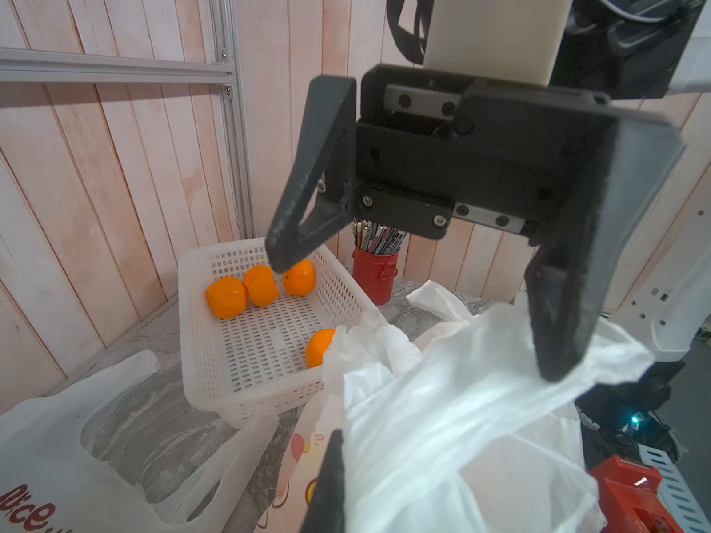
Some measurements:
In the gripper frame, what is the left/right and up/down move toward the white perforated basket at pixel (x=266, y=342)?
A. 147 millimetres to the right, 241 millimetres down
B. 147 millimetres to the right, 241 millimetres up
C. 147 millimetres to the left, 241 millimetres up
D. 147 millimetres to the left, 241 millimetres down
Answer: D
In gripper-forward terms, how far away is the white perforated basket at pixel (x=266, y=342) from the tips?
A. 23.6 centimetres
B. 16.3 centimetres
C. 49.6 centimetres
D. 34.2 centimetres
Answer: D
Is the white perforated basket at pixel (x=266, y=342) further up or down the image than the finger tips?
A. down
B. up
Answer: B
